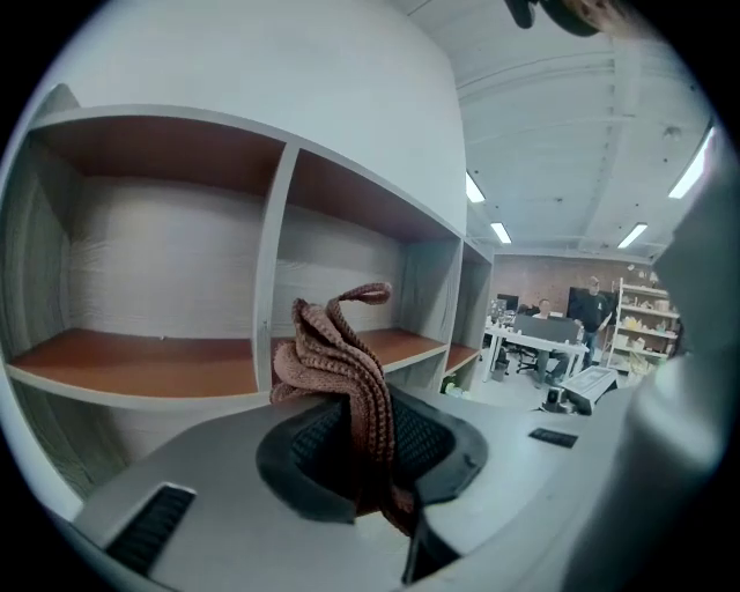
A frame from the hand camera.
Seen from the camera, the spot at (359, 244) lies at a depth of 32.3 cm.
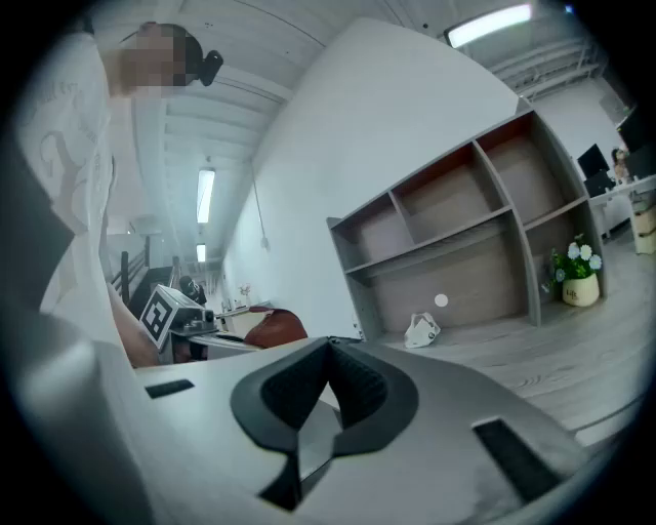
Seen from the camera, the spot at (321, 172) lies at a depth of 89.9 cm.
